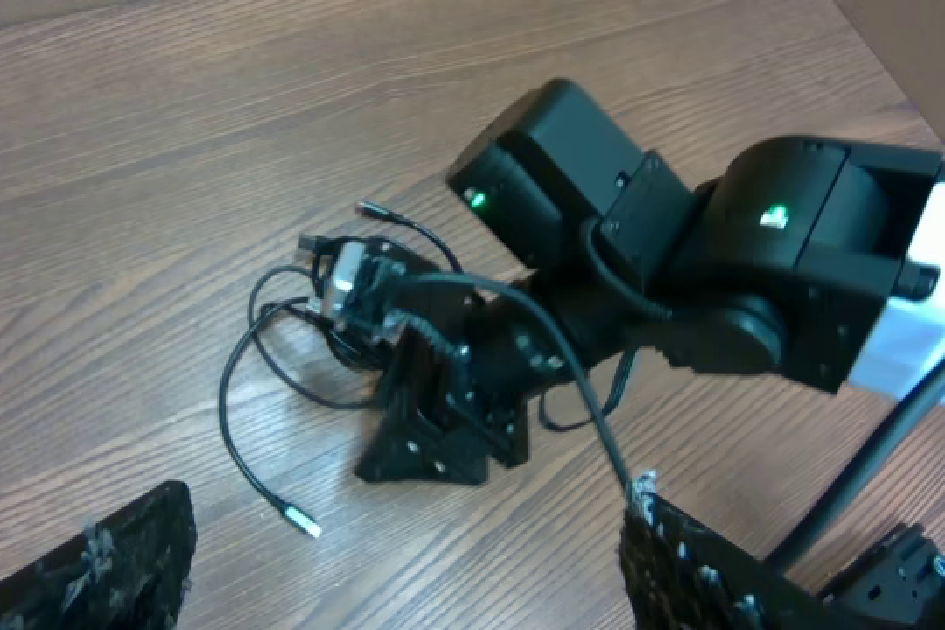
- What's the straight-line gap from fingertip to the small plug near (x=294, y=515)? Answer in meters.
= 0.348
